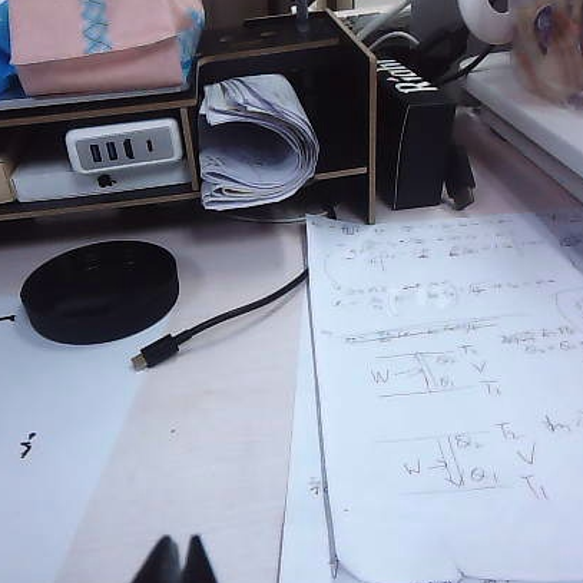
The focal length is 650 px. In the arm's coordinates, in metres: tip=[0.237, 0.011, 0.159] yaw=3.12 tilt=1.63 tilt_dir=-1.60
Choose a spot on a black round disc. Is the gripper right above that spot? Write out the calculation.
Black round disc: at (98, 290)
Spot straight below the gripper: below the picture
Error right in the picture ≈ -0.110 m
Error up in the picture ≈ 0.311 m
Picture right, in the arm's axes = (cos(yaw), sin(yaw)) = (cos(3.12), sin(3.12)) = (-1.000, 0.022)
Picture up, in the arm's axes = (-sin(yaw), cos(yaw)) = (-0.022, -1.000)
Move = error right × picture right + error up × picture up = -0.110 × (-1.000, 0.022) + 0.311 × (-0.022, -1.000) = (0.103, -0.313) m
Target = tip + move = (0.237, 0.011) + (0.103, -0.313) = (0.340, -0.302) m
Length of the move = √(0.103² + (-0.313)²) = 0.330 m
Lined up (within 0.02 m)? 0.330 ≥ 0.02, so no
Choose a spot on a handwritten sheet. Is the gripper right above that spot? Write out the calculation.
Handwritten sheet: at (482, 396)
Spot straight below the gripper: below the picture
Error right in the picture ≈ 0.104 m
Error up in the picture ≈ 0.189 m
Picture right, in the arm's axes = (cos(yaw), sin(yaw)) = (cos(3.12), sin(3.12)) = (-1.000, 0.022)
Picture up, in the arm's axes = (-sin(yaw), cos(yaw)) = (-0.022, -1.000)
Move = error right × picture right + error up × picture up = 0.104 × (-1.000, 0.022) + 0.189 × (-0.022, -1.000) = (-0.108, -0.187) m
Target = tip + move = (0.237, 0.011) + (-0.108, -0.187) = (0.129, -0.176) m
Length of the move = √((-0.108)² + (-0.187)²) = 0.216 m
Lined up (within 0.02 m)? 0.216 ≥ 0.02, so no
